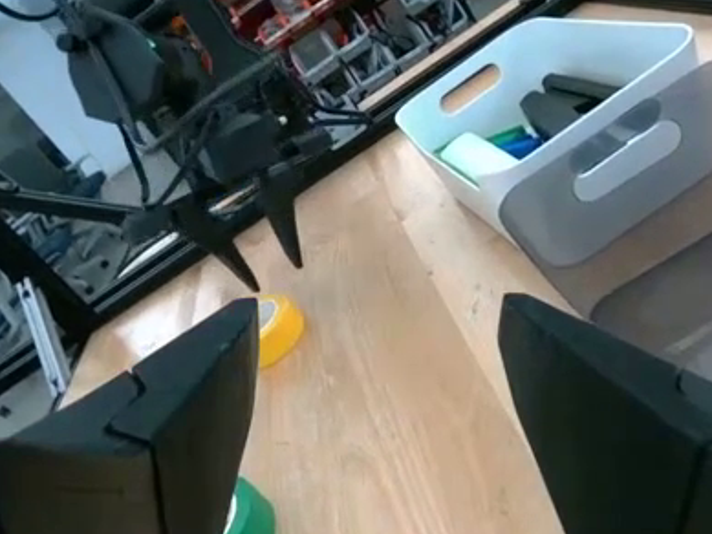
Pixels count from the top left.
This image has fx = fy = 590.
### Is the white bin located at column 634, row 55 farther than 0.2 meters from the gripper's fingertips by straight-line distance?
yes

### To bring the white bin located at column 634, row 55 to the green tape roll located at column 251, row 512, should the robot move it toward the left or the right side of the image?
left

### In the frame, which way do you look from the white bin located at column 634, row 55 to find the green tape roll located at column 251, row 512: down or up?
down

